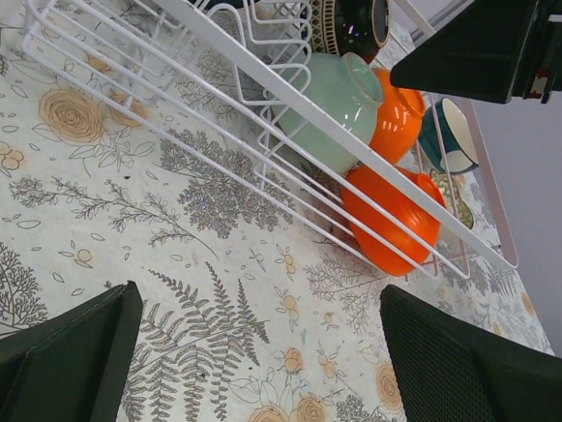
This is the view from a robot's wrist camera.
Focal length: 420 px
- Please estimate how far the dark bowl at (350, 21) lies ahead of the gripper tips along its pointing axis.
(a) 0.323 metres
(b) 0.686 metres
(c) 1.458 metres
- a
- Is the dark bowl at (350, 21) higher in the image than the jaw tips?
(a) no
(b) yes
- b
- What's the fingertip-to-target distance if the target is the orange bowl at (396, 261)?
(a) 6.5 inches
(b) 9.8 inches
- b
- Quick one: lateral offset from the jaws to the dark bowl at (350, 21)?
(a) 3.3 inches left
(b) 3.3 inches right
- b
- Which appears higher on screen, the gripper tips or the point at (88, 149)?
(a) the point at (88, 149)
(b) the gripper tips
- a
